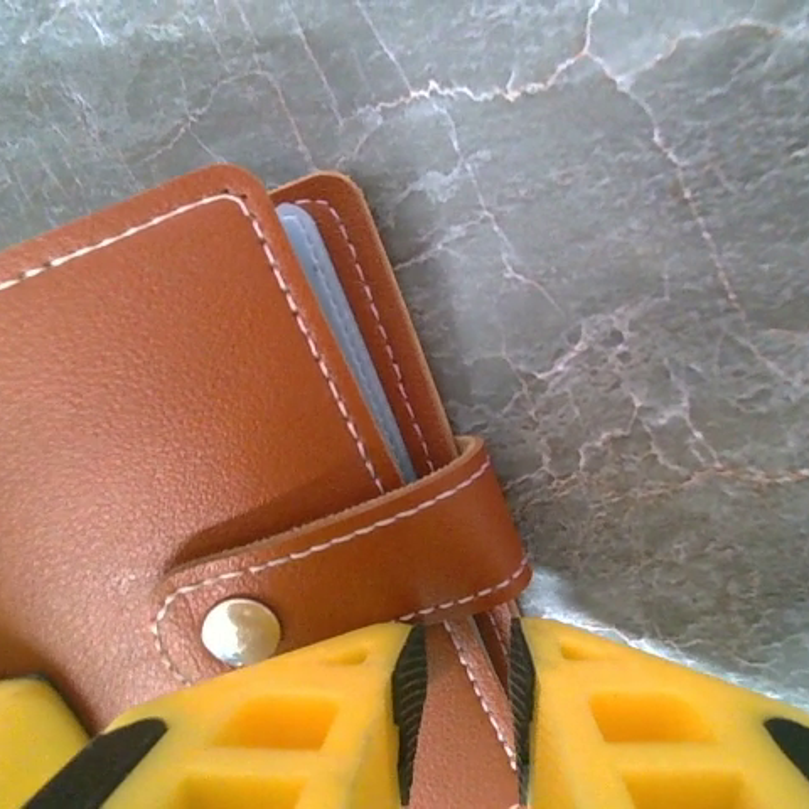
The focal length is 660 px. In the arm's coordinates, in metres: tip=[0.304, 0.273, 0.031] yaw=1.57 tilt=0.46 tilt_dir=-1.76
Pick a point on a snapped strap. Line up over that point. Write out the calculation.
Snapped strap: pixel (353, 557)
Going straight down, the gripper lands at: (462, 646)
Offset right in the picture: about -0.009 m
Offset up in the picture: about 0.019 m
Picture right, in the arm's axes = (cos(yaw), sin(yaw)) = (cos(1.57), sin(1.57)) = (0.001, 1.000)
Picture up, in the arm's axes = (-sin(yaw), cos(yaw)) = (-1.000, 0.001)
Move = offset right * picture right + offset up * picture up = -0.009 * (0.001, 1.000) + 0.019 * (-1.000, 0.001) = (-0.019, -0.009) m
Target = tip + move = (0.304, 0.273) + (-0.019, -0.009) = (0.285, 0.264) m
Distance to move = sqrt((-0.019)^2 + (-0.009)^2) = 0.021 m
Already lined up (within 0.02 m)? 0.021 >= 0.02, so no
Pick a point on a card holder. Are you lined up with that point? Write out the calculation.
Card holder: pixel (100, 437)
Going straight down, the gripper lands at: (462, 646)
Offset right in the picture: about -0.039 m
Offset up in the picture: about 0.033 m
Picture right, in the arm's axes = (cos(yaw), sin(yaw)) = (cos(1.57), sin(1.57)) = (0.001, 1.000)
Picture up, in the arm's axes = (-sin(yaw), cos(yaw)) = (-1.000, 0.001)
Move = offset right * picture right + offset up * picture up = -0.039 * (0.001, 1.000) + 0.033 * (-1.000, 0.001) = (-0.033, -0.039) m
Target = tip + move = (0.304, 0.273) + (-0.033, -0.039) = (0.271, 0.234) m
Distance to move = sqrt((-0.033)^2 + (-0.039)^2) = 0.051 m
Lined up (within 0.02 m)? 0.051 >= 0.02, so no
